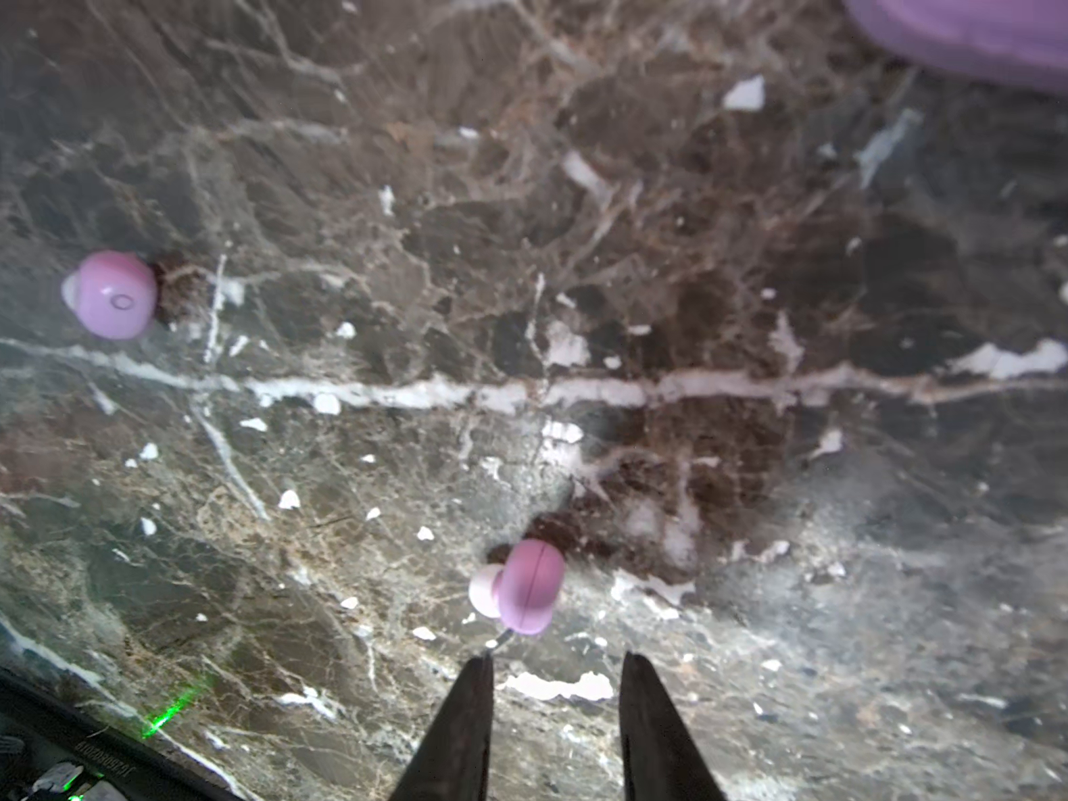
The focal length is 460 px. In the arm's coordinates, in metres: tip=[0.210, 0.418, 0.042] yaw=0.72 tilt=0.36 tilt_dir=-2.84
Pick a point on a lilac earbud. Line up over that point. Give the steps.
Lilac earbud: at (109, 291)
Where the gripper would land: (579, 598)
Offset right in the picture ≈ -0.117 m
Offset up in the picture ≈ 0.071 m
Picture right, in the arm's axes = (cos(yaw), sin(yaw)) = (cos(0.72), sin(0.72)) = (0.752, 0.659)
Picture up, in the arm's axes = (-sin(yaw), cos(yaw)) = (-0.659, 0.752)
Move = offset right · picture right + offset up · picture up = -0.117 · (0.752, 0.659) + 0.071 · (-0.659, 0.752) = (-0.135, -0.024) m
Goal = tip + move = (0.210, 0.418) + (-0.135, -0.024) = (0.075, 0.394) m
Length of the move = √((-0.135)² + (-0.024)²) = 0.137 m
Lined up to begin with (within 0.02 m)? 0.137 ≥ 0.02, so no
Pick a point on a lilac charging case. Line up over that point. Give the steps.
Lilac charging case: at (1064, 46)
Where the gripper would land: (579, 598)
Offset right in the picture ≈ 0.060 m
Offset up in the picture ≈ 0.099 m
Picture right, in the arm's axes = (cos(yaw), sin(yaw)) = (cos(0.72), sin(0.72)) = (0.752, 0.659)
Picture up, in the arm's axes = (-sin(yaw), cos(yaw)) = (-0.659, 0.752)
Move = offset right · picture right + offset up · picture up = 0.060 · (0.752, 0.659) + 0.099 · (-0.659, 0.752) = (-0.020, 0.114) m
Goal = tip + move = (0.210, 0.418) + (-0.020, 0.114) = (0.190, 0.532) m
Length of the move = √((-0.020)² + 0.114²) = 0.116 m
Lined up to begin with (within 0.02 m)? 0.116 ≥ 0.02, so no
